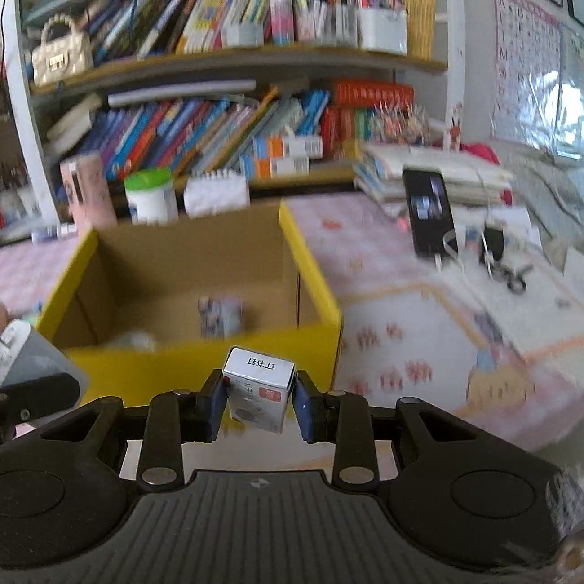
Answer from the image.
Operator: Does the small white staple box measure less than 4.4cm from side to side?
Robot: yes
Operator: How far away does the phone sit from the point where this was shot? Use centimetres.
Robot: 48.4cm
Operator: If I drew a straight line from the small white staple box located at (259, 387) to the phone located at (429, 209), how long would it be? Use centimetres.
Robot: 49.1cm
